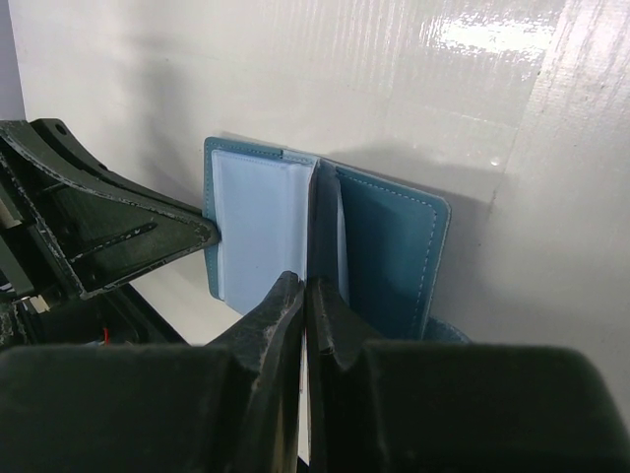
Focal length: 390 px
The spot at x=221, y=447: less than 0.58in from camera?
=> no
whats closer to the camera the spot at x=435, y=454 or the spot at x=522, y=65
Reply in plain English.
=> That would be the spot at x=435, y=454.
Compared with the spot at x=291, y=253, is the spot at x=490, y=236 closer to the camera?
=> yes
